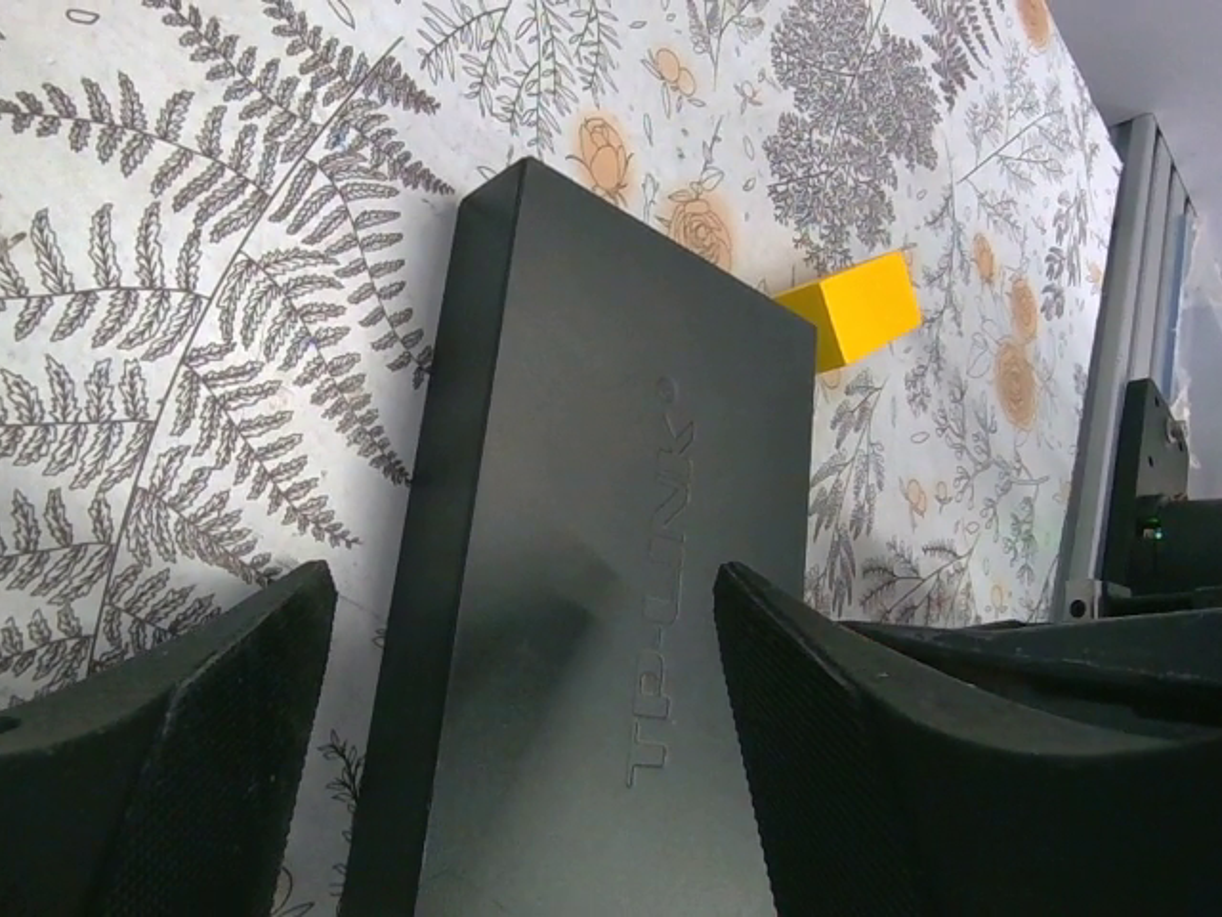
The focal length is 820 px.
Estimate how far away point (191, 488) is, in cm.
14.1
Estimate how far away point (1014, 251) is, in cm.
37.0
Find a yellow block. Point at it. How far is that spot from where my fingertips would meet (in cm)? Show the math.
Where the fingertips would meet: at (526, 570), depth ≈ 14.9 cm
Yellow block: at (858, 304), depth ≈ 23.5 cm
Ahead = object depth - fingertip depth = 23.5 - 14.9 = 8.6 cm
Right of the fingertips ≈ 9.4 cm
Down from the fingertips ≈ -6.5 cm
Distance = √(ahead² + right² + down²) = √(8.6² + 9.4² + (-6.5)²) = 14.3 cm
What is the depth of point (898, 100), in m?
0.318
